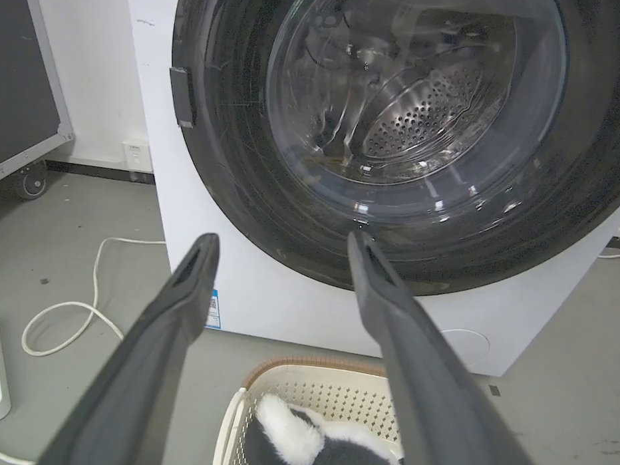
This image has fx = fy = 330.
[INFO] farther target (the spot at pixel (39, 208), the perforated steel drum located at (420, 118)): spot at pixel (39, 208)
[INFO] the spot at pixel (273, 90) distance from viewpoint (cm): 37.1
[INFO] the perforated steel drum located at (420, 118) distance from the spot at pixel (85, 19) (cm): 94.7
